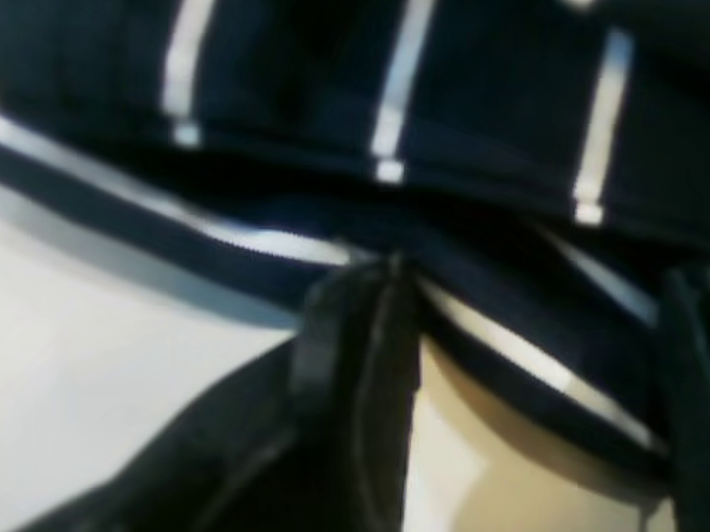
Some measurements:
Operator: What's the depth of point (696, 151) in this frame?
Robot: It's 4.0 inches away.
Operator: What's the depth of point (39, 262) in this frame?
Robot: It's 5.3 inches away.
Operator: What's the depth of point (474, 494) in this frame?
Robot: It's 4.6 inches away.
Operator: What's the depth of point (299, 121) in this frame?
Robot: It's 4.5 inches away.
